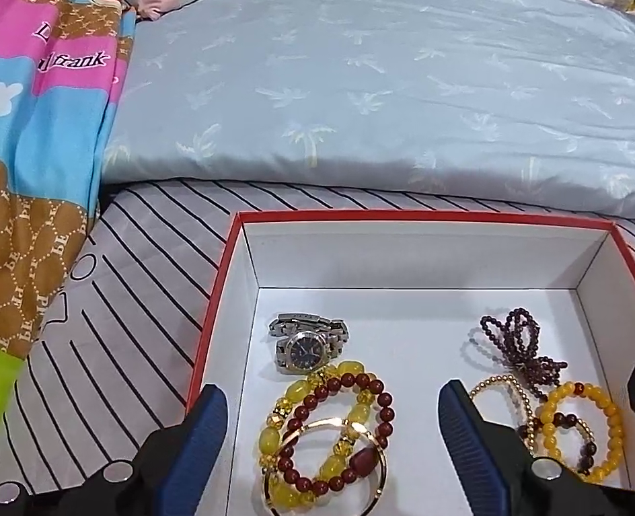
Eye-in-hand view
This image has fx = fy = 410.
> Range to the silver watch? No need to be exact.
As far as I can tell, the silver watch is 219 mm from the camera.
> Need depth of the surface at (256, 255) from the camera. No need to be exact.
The distance from the camera to the surface at (256, 255) is 244 mm.
> Pick the nearer of the surface at (602, 433) and the light blue pillow at (429, 79).
Between the surface at (602, 433) and the light blue pillow at (429, 79), the one that comes first in depth is the surface at (602, 433).
> Where along the depth axis is the surface at (113, 300), counting from the camera? No need to be exact.
From the lens, the surface at (113, 300) is about 263 mm away.
> Find the red box and give the pixel.
(615, 317)
